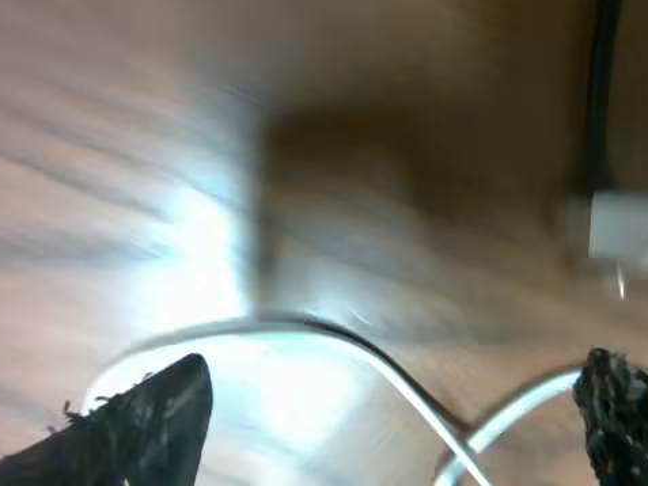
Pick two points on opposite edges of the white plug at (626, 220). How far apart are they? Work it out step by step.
Actual size ≈ 2.1 cm
Opposite edges: (622, 268), (630, 191)
Size in pixels = √((630 - 622)² + (268 - 191)²) = 77 px
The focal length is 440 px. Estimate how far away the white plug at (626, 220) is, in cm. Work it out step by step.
Depth = focal length × actual size / size in pixels = 440 × 2.1 / 77 = 12.0 cm
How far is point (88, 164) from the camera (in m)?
0.101
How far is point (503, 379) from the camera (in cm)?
12.5
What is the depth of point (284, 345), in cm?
11.8
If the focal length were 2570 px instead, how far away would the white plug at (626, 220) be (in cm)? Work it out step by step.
Depth = focal length × actual size / size in pixels = 2570 × 2.1 / 77 = 70.1 cm
